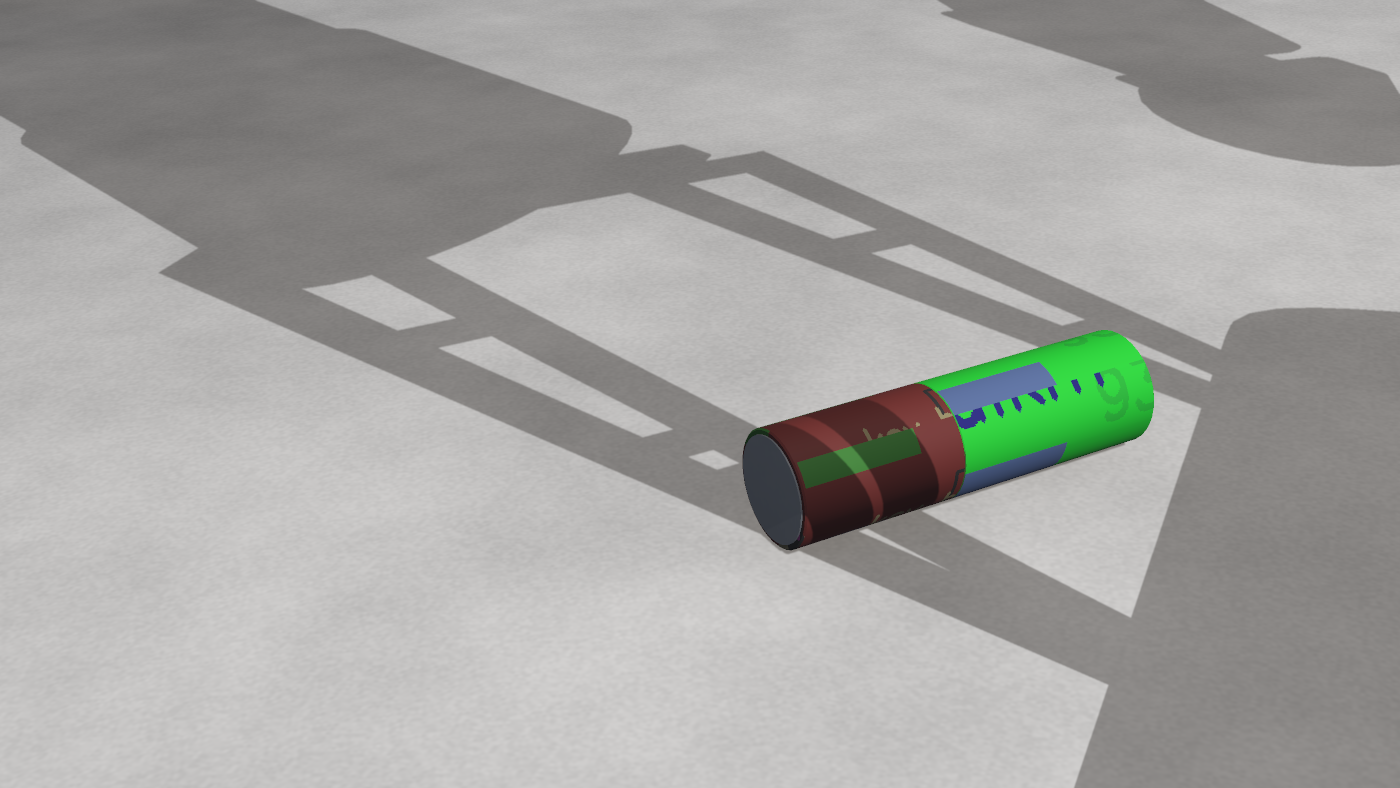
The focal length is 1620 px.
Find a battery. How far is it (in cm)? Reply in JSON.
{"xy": [944, 437], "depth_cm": 18.4}
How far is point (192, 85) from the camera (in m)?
0.377
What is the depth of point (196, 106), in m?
0.361
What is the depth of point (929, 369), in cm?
22.6
